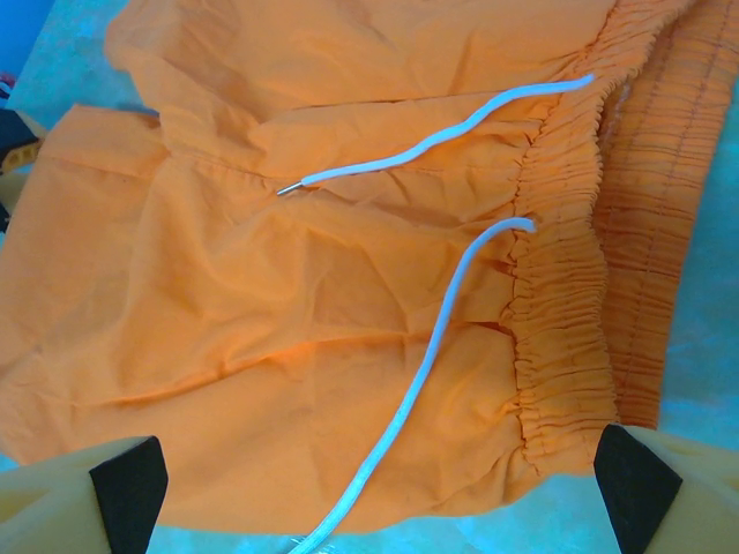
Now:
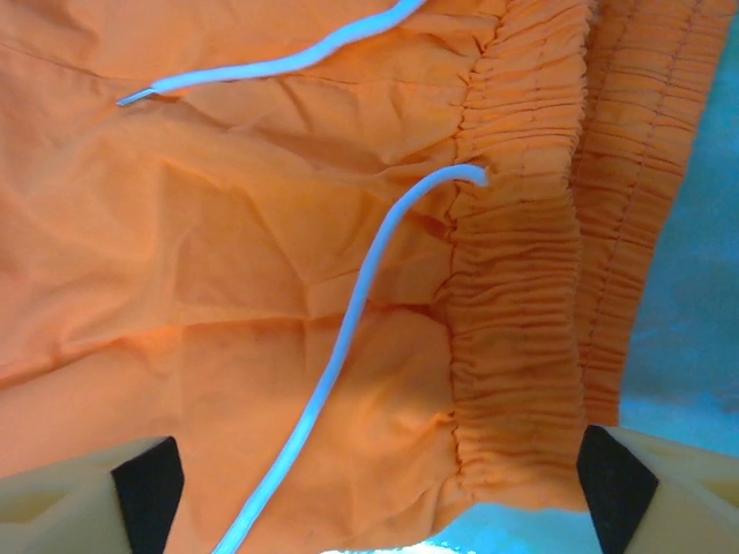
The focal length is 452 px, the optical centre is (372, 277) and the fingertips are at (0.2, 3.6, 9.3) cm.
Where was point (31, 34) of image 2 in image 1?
[228, 153]
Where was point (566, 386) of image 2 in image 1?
[598, 368]
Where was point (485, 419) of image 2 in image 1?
[541, 402]
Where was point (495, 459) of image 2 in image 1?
[551, 432]
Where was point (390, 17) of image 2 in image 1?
[465, 126]
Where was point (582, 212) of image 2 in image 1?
[615, 251]
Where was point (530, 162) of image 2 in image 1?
[564, 213]
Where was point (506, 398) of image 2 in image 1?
[555, 383]
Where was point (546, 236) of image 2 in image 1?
[580, 264]
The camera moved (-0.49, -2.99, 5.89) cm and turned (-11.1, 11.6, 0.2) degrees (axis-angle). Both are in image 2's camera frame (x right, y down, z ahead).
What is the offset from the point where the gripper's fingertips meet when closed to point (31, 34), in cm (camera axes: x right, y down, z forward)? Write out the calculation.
In image 1: (228, 153)
Lens distortion: small
With the camera's turn undone = (228, 153) rotated by (11.1, -11.6, -0.2) degrees = (100, 35)
Disparity in x = 100 - 31 = 69 px
Pixels from centre = 100 - 372 = -272 px
Depth = (focal length * move right - pixels from centre * move ahead) / disparity = (452 * (-0.49) - (-272) * 5.89) / 69 = (-221.48 - (-1602.08)) / 69 = 1380.6 / 69 = 20.0 cm
Right of the camera ~ -15.3 cm
Down from the camera ~ -10.9 cm
From the fingertips = (right, down, depth) - fingertips = (-15.3, -10.9, 20.0) - (0.2, 3.6, 9.3) = (-15.5, -14.5, 10.7) cm
Would the fingertips close on that exact spot? no
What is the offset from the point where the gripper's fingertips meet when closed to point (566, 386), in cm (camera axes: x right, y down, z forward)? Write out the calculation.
In image 1: (598, 368)
Lens distortion: small
With the camera's turn undone = (598, 368) rotated by (11.1, -11.6, -0.2) degrees = (490, 275)
Disparity in y = 275 - 386 = -111 px
Pixels from centre = 275 - 277 = -2 px
Depth = (focal length * move down - pixels from centre * move ahead) / disparity = (452 * (-2.99) - (-2) * 5.89) / (-111) = (-1351.48 - (-11.78)) / (-111) = -1339.7 / (-111) = 12.1 cm
Right of the camera = (x - centre x) * depth / focal length = (566 - 372) * 12.1 / 452 = 5.2 cm
Down from the camera = (y - centre y) * depth / focal length = (386 - 277) * 12.1 / 452 = 2.9 cm
From the fingertips = (right, down, depth) - fingertips = (5.2, 2.9, 12.1) - (0.2, 3.6, 9.3) = (5.0, -0.7, 2.8) cm
Would the fingertips close on that exact spot? no
